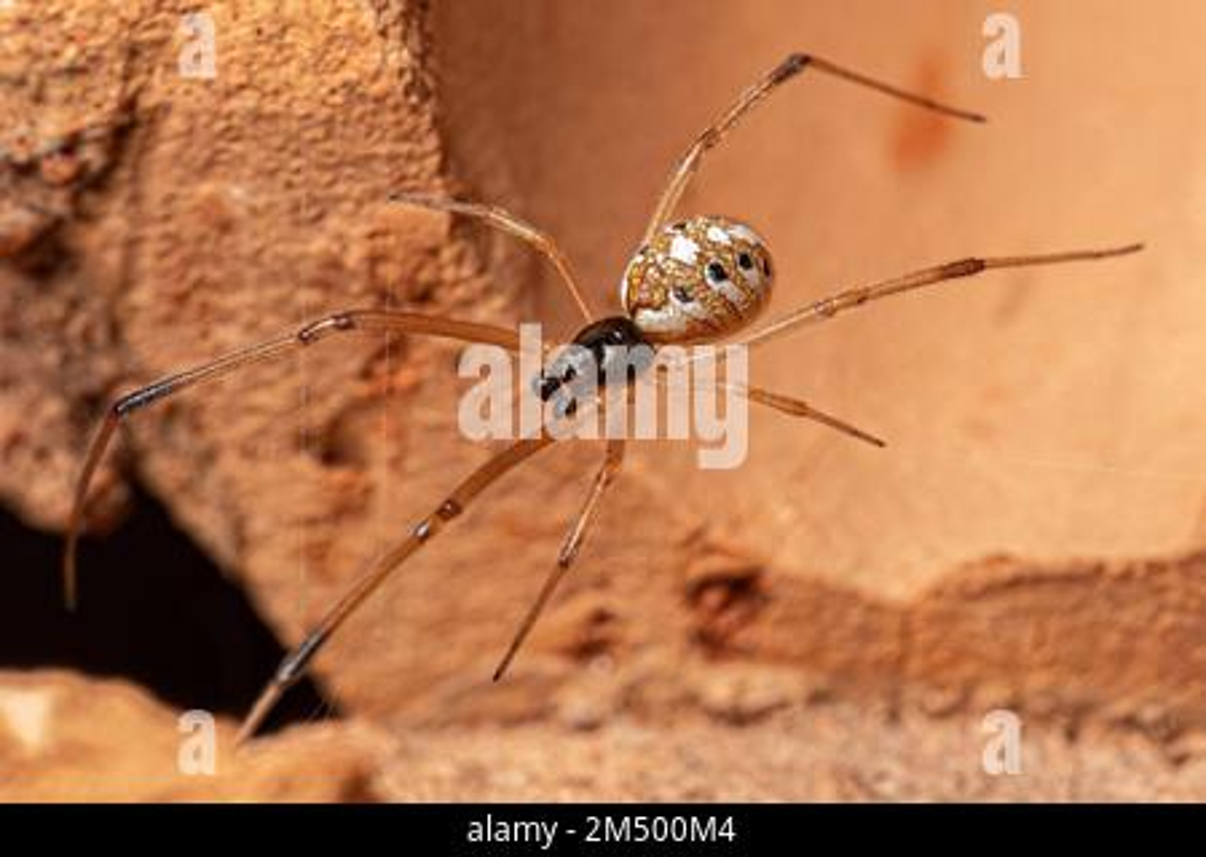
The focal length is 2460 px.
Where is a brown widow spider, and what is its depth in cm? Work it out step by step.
Pixel: (657, 312)
Edge pixels: (71, 593), (979, 119)
Size in pixels = √((979 − 71)² + (593 − 119)²) = 1024 px
Real size ≈ 2.0 cm
Distance from the camera = focal length × real size ÷ size in pixels = 2460 × 2.0 ÷ 1024 = 4.8 cm
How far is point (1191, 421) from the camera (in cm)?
4.6
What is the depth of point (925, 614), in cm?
4.7
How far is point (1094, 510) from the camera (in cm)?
4.6
